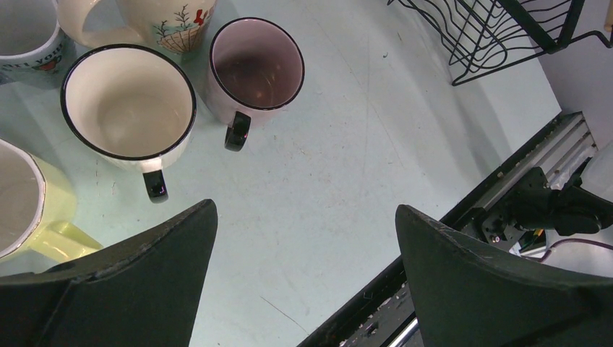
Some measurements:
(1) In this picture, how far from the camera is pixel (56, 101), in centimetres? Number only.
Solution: 28.8
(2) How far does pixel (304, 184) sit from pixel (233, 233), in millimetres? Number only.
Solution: 102
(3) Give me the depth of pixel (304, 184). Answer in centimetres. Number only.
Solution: 38.0
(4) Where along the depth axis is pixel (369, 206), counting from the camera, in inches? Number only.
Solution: 16.3
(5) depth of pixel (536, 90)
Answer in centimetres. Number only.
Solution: 60.2
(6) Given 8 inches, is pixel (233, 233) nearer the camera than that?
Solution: no
